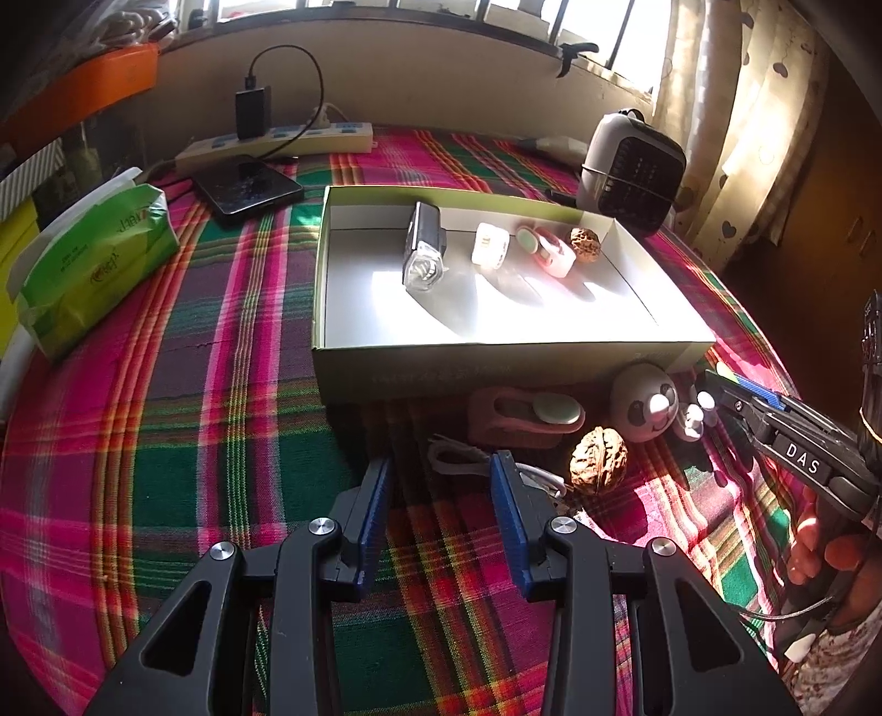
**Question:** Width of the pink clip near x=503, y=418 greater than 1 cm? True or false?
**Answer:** True

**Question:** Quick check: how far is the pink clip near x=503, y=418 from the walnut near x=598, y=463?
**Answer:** Going straight from the pink clip near x=503, y=418 to the walnut near x=598, y=463 covers 4.5 cm.

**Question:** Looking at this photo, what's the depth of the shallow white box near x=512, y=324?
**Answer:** The depth of the shallow white box near x=512, y=324 is 19.1 cm.

